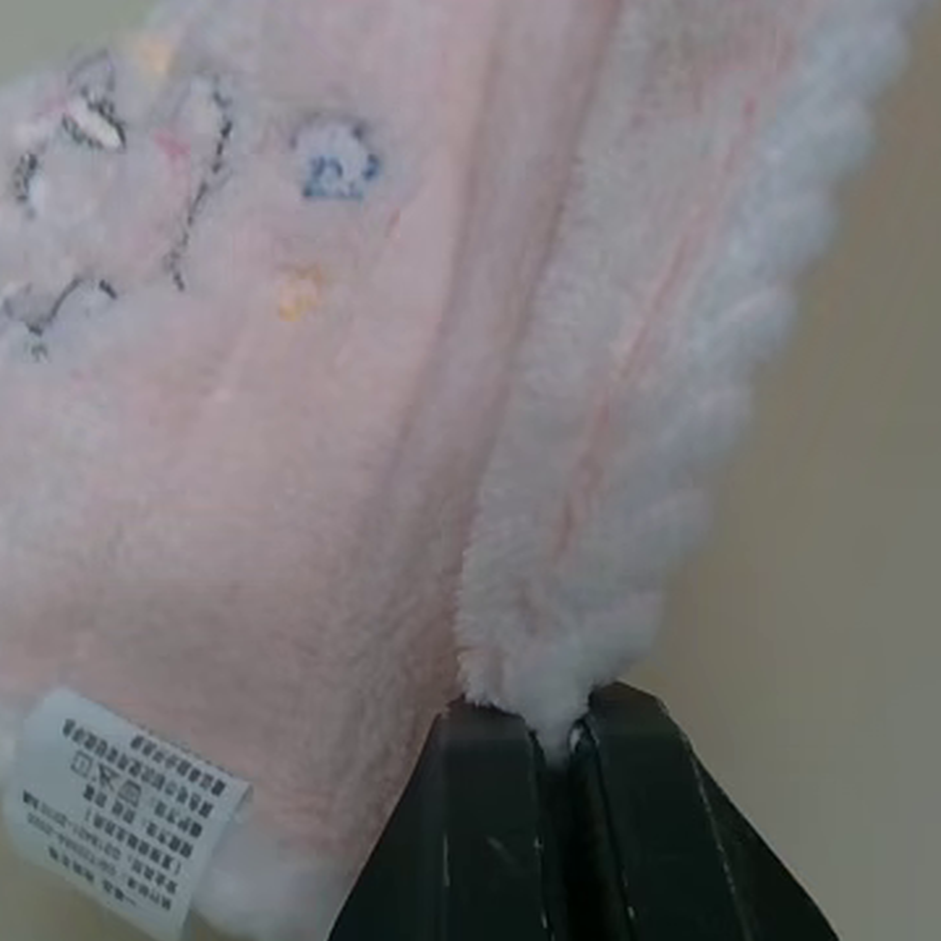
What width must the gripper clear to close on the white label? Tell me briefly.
The white label is approximately 17 mm in width.
